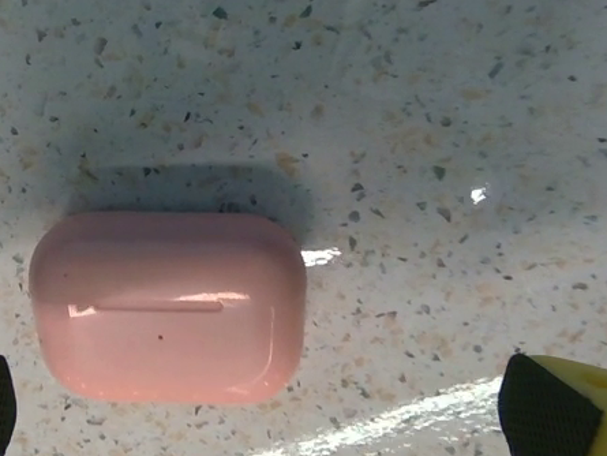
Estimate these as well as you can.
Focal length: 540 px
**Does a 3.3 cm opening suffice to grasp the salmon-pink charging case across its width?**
No

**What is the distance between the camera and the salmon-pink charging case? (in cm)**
10.7

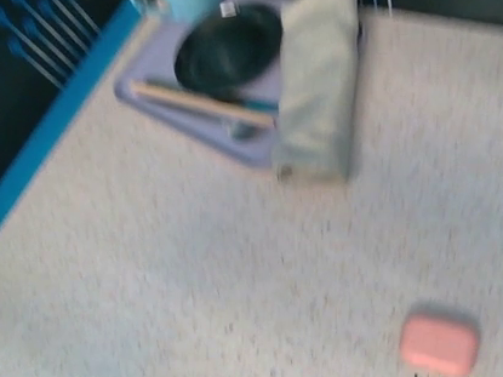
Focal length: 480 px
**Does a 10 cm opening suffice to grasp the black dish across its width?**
No

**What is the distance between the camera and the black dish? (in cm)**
61.2

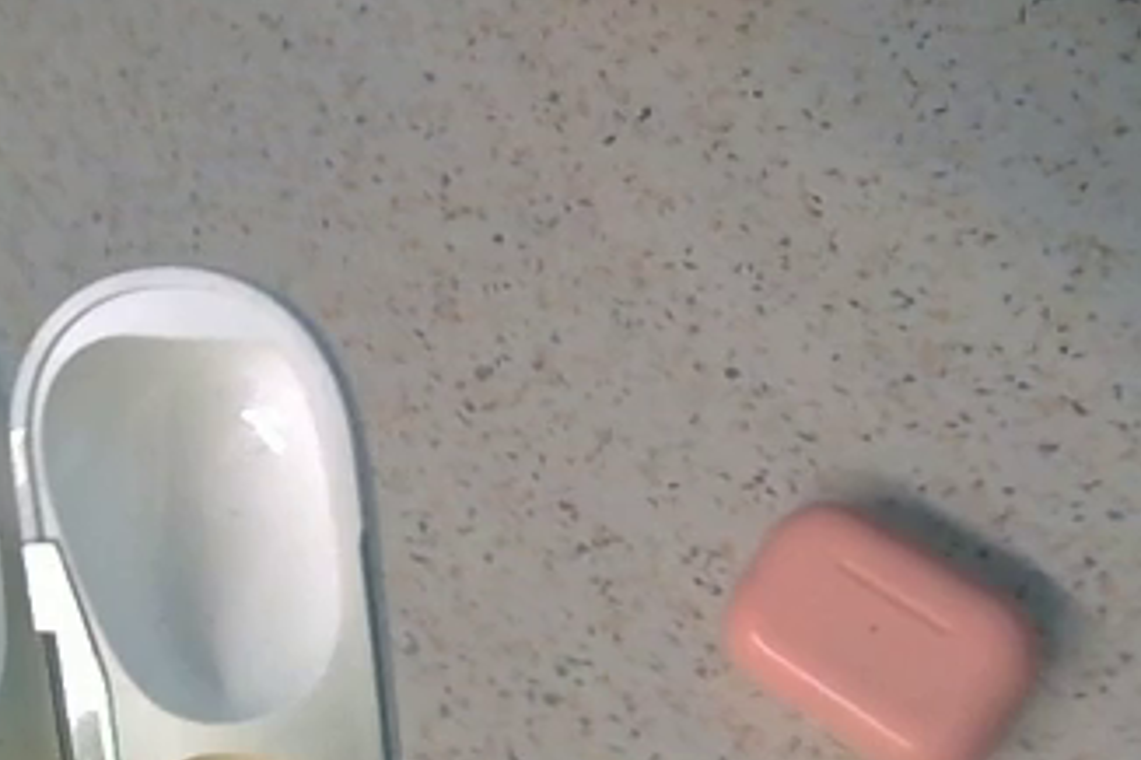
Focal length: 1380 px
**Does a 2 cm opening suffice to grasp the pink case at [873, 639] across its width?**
No

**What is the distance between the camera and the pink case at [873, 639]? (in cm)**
28.1

